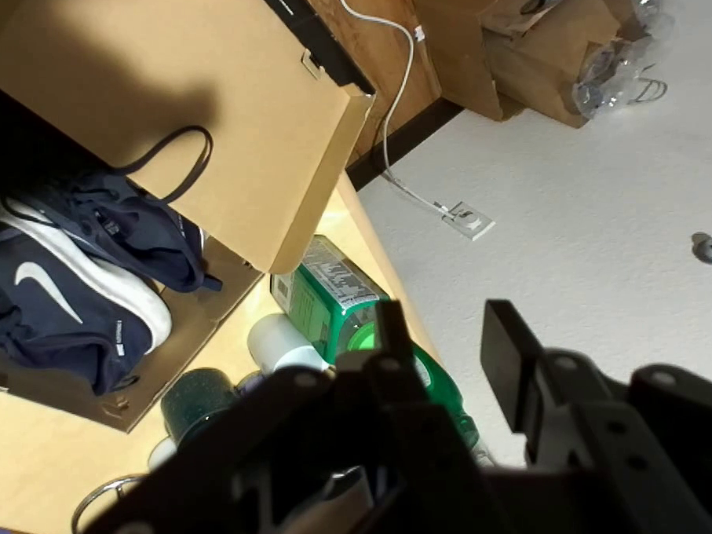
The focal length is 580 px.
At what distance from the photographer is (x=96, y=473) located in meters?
0.748

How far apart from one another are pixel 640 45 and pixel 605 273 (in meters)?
0.528

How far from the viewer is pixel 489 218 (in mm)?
1463

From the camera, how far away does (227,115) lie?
1.770 feet

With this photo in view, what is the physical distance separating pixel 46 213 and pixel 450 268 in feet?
3.498

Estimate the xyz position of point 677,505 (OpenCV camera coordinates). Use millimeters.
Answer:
(43, 32, 78)

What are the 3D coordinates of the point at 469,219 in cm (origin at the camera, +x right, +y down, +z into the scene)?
(29.2, -12.2, 149.4)

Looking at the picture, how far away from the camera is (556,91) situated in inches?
58.78

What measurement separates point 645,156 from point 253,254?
3.607ft

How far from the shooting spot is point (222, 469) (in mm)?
92

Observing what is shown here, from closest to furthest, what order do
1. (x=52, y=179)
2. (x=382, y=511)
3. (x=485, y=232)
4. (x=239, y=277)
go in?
1. (x=382, y=511)
2. (x=52, y=179)
3. (x=239, y=277)
4. (x=485, y=232)

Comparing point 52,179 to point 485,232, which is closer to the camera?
point 52,179

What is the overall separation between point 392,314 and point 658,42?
147.2 cm

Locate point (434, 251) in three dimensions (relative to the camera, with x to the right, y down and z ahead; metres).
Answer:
(0.200, -0.039, 1.478)

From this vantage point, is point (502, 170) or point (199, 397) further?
point (502, 170)

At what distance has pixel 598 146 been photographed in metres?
1.437

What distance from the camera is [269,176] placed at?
0.602 metres

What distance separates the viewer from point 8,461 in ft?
2.186

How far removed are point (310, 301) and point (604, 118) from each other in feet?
3.813

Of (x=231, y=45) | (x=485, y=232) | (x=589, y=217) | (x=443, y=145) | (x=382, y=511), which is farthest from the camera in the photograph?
(x=443, y=145)

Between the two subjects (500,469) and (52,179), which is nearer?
(500,469)

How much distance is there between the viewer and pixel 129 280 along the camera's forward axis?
1.634 ft

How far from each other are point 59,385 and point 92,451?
22.3 centimetres
